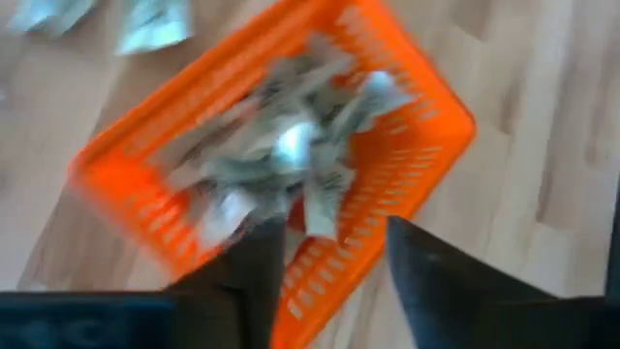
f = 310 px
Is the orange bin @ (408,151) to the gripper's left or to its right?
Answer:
right
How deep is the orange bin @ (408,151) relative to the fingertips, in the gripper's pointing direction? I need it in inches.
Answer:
3.6 in
